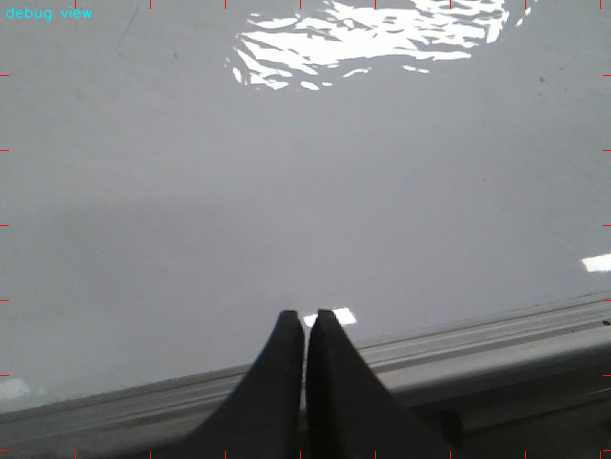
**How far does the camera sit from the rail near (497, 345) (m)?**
0.166

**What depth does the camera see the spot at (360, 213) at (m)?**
0.171

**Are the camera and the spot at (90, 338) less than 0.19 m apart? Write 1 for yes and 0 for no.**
1

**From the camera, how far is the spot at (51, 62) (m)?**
0.162

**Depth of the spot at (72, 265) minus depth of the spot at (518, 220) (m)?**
-0.034

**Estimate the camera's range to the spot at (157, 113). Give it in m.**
0.165

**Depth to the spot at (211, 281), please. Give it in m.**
0.156

